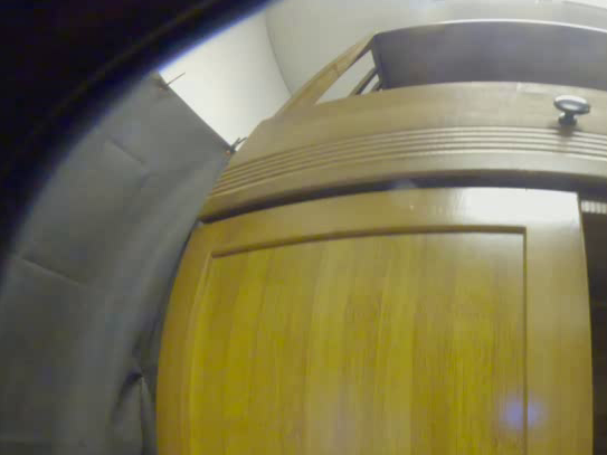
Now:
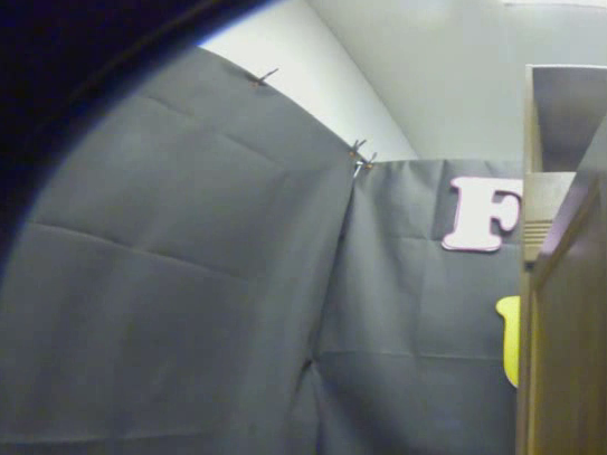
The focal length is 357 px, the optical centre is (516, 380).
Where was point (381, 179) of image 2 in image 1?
hidden
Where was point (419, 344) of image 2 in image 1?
hidden
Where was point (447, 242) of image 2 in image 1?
hidden
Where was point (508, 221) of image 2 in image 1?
hidden
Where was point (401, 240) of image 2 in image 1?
hidden
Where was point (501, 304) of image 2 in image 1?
hidden
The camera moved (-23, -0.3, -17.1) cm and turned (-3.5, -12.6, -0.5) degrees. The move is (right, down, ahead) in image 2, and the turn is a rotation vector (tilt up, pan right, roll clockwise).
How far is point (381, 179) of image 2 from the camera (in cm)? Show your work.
Same point in image 1: hidden, so can't triangulate
Estimated depth ≈ 100.9 cm
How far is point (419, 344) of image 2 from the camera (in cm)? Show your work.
Same point in image 1: hidden, so can't triangulate
Estimated depth ≈ 91.4 cm
